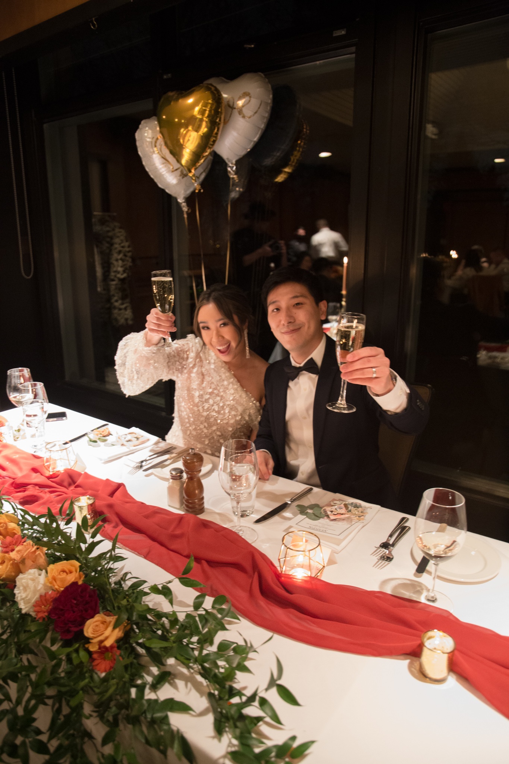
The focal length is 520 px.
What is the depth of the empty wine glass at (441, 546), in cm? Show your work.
Edge pixels: (434, 488), (434, 603)
Actual size parallel to the image plane: about 22.3 cm
Apparent size = 603 - 488 = 115 px
Distance = focal length * actual size / apparent size = 520 * 22.3 / 115 = 100.8 cm
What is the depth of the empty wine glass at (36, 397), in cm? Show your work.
Edge pixels: (25, 382), (46, 416)
Actual size parallel to the image plane: about 15.3 cm
Apparent size = sqrt((46 - 25)^2 + (416 - 382)^2) = 40 px
Distance = focal length * actual size / apparent size = 520 * 15.3 / 40 = 198.9 cm
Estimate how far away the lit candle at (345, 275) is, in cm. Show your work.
Edge pixels: (345, 256), (343, 294)
Actual size parallel to the image plane: about 17.9 cm
Apparent size = sqrt((345 - 343)^2 + (294 - 256)^2) = 38 px
Distance = focal length * actual size / apparent size = 520 * 17.9 / 38 = 244.9 cm
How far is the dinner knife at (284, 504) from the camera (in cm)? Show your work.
Edge pixels: (255, 523), (312, 487)
Actual size parallel to the image plane: about 18.7 cm
Apparent size = sqrt((312 - 255)^2 + (523 - 487)^2) = 67 px
Distance = focal length * actual size / apparent size = 520 * 18.7 / 67 = 145.1 cm
